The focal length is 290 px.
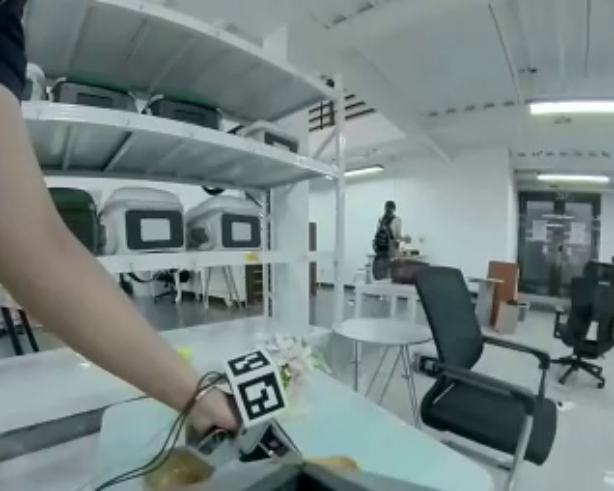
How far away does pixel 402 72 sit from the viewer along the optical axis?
9.310 feet

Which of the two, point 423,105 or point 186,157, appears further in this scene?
point 423,105

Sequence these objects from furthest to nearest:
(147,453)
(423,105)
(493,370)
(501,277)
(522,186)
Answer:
1. (522,186)
2. (501,277)
3. (423,105)
4. (493,370)
5. (147,453)

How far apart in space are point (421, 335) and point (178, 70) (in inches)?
63.81

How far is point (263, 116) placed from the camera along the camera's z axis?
176.0 centimetres

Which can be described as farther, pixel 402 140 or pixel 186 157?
pixel 402 140

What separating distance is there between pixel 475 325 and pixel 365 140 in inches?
150.04

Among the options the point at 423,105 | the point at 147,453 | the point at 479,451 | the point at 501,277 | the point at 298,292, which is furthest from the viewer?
the point at 501,277

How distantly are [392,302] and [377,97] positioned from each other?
209.4 centimetres

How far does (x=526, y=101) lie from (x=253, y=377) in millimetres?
4058

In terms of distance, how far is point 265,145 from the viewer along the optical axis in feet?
3.797

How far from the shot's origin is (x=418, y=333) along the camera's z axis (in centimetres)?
128.5

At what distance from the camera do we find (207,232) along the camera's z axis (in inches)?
46.35

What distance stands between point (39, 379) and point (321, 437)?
1009 millimetres

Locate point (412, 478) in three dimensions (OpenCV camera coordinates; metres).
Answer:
(0.183, 0.378, 0.369)

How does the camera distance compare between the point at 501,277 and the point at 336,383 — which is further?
the point at 501,277

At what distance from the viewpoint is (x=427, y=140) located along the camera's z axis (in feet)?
12.647

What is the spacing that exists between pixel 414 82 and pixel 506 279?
3.001m

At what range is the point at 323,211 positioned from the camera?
5333 mm

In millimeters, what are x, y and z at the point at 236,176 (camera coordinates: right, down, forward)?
(-369, -371, 1553)

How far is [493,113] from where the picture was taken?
3.153 meters

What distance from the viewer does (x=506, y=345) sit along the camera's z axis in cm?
114.0

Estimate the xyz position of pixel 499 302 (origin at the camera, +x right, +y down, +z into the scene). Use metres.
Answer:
(2.887, 0.731, 3.860)
